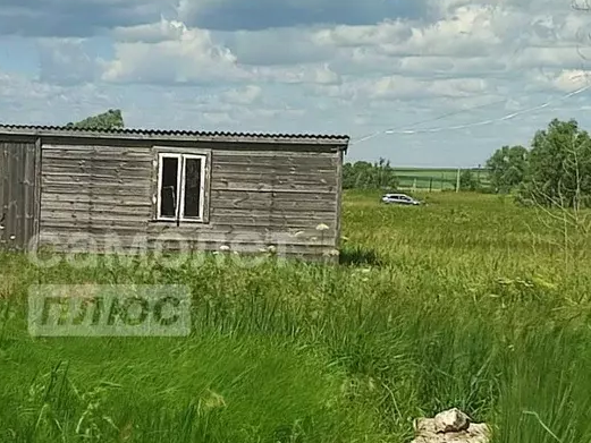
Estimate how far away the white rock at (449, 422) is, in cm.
799.6
